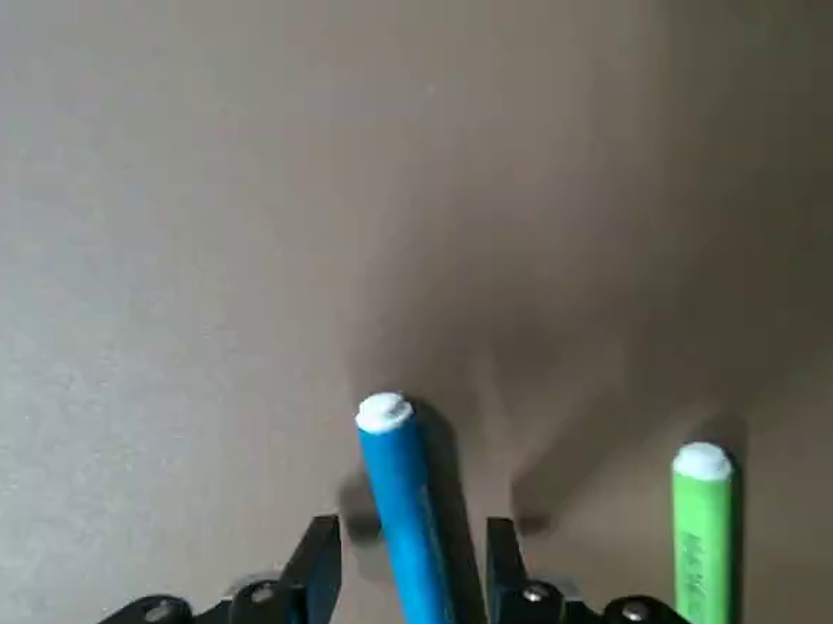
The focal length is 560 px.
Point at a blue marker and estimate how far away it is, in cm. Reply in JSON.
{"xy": [389, 429], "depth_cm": 14.0}
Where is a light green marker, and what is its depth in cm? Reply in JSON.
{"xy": [700, 466], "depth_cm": 15.4}
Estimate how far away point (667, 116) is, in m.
0.135
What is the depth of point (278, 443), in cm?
15.1
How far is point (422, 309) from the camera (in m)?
0.144
